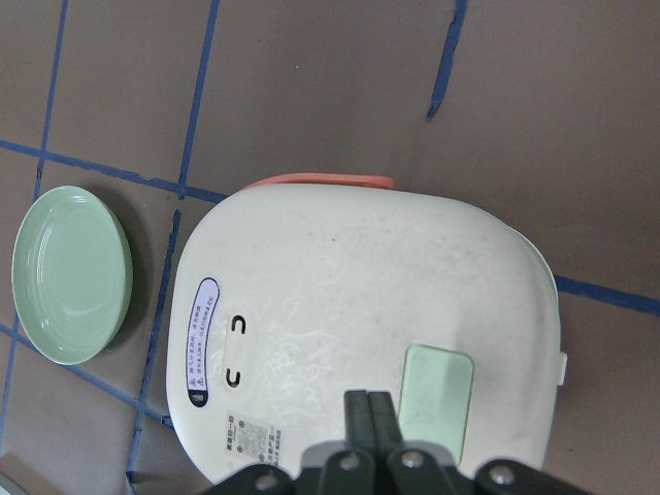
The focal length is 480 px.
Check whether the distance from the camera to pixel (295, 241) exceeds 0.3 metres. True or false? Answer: false
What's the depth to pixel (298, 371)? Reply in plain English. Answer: Maybe 0.206 metres.
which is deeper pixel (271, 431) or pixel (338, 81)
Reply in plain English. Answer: Pixel (338, 81) is farther.
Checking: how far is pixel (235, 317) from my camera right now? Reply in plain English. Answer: Close to 0.222 metres.
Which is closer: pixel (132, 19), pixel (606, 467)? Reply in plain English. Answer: Pixel (606, 467), it seems.
